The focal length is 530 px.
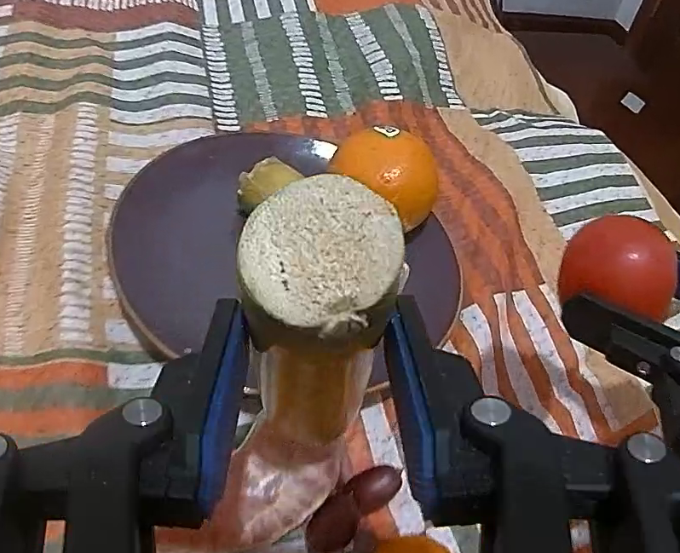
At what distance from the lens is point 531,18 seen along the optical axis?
1713 mm

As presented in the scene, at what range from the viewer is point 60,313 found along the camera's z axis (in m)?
0.234

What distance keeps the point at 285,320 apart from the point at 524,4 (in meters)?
1.970

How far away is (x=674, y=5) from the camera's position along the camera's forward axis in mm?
1565

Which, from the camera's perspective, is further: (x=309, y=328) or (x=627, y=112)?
(x=627, y=112)

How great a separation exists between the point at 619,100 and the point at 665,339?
1825mm

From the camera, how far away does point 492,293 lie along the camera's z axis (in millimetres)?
298

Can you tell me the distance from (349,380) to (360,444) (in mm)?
139

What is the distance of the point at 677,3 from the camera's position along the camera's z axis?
1.548 m

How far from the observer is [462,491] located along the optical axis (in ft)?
0.236

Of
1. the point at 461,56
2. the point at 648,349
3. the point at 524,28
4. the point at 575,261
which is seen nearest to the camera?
the point at 648,349

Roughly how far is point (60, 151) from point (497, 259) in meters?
0.285

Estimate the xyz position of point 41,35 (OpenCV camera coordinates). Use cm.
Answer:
(-24.2, -18.4, 33.9)

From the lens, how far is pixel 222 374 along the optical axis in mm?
95

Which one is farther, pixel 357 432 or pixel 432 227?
pixel 432 227

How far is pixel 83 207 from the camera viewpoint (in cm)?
27.5

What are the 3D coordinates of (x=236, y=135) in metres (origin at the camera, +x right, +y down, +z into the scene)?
(-0.067, -0.091, 0.326)

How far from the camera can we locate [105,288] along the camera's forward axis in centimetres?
25.5

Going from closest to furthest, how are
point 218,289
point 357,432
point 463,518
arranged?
point 463,518
point 357,432
point 218,289

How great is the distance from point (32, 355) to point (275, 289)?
183 mm

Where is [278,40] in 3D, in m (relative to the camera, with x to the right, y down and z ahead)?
(-0.052, -0.197, 0.408)

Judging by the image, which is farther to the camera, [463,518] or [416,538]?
[416,538]

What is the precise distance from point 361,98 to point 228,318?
1.049ft
